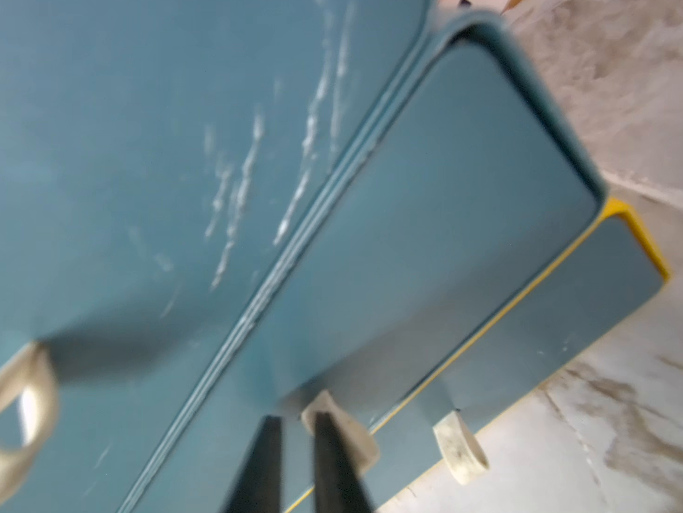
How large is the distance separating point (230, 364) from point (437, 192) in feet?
0.210

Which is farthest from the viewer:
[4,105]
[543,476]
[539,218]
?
[543,476]

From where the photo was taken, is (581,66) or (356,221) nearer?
(356,221)

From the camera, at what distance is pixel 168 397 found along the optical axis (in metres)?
0.081

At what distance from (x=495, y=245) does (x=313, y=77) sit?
63 millimetres

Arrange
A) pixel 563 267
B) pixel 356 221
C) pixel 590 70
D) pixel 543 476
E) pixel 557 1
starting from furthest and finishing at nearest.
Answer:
pixel 557 1, pixel 590 70, pixel 543 476, pixel 563 267, pixel 356 221

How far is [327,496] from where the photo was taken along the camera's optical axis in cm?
6.4

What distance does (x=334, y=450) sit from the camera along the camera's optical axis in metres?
0.077

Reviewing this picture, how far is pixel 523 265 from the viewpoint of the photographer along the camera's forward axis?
0.097 metres

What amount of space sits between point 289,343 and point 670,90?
0.655 feet

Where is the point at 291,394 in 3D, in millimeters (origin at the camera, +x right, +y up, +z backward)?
(-16, -40, -97)

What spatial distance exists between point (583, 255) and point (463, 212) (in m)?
0.057

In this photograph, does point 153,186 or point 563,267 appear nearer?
point 153,186

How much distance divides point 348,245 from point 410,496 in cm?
18.1

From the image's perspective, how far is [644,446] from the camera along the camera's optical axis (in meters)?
0.135

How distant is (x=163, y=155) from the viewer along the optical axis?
1.70 inches

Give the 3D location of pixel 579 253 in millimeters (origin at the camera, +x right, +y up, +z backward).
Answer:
(70, 1, -105)

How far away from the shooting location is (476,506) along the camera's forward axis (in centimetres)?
16.5

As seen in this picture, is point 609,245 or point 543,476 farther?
point 543,476

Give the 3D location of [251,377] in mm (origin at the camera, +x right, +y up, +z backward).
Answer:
(-26, -32, -87)

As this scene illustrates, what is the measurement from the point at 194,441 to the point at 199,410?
1.6cm

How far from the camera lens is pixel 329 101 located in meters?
0.049

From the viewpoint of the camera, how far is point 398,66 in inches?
1.96
